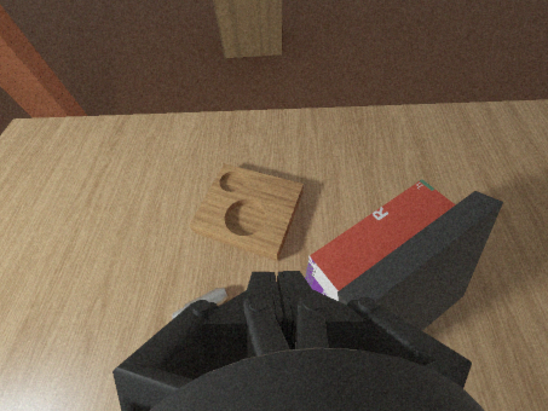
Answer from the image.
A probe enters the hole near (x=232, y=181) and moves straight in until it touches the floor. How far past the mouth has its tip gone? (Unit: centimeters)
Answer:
0.6 cm.
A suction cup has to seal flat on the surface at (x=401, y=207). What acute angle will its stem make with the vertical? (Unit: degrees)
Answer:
0°.
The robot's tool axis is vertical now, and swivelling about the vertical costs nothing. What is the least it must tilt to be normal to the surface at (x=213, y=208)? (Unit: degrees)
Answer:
0°.
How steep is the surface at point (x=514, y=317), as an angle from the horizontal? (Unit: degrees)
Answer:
0°.
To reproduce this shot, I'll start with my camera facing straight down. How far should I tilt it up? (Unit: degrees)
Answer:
31°.
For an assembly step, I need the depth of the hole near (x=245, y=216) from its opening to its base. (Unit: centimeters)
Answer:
1.0 cm.
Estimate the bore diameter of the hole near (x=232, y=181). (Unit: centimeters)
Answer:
3.0 cm.
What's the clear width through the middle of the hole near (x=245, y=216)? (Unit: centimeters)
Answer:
4.5 cm.
